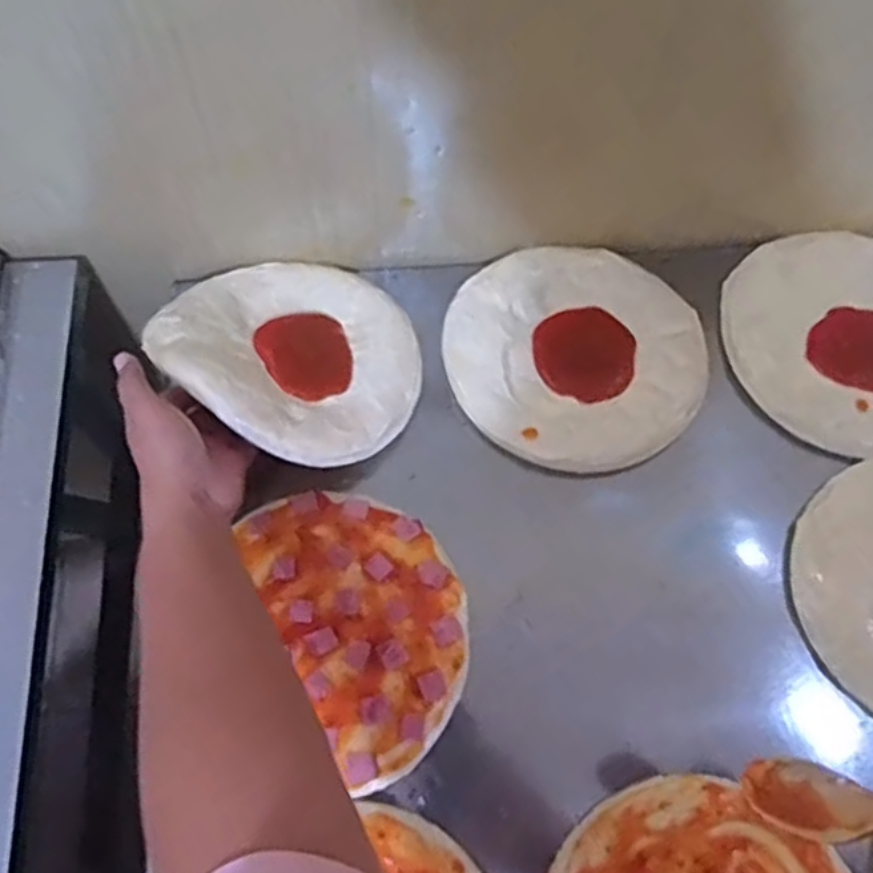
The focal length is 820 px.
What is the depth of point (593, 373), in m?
0.634
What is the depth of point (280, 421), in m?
0.589
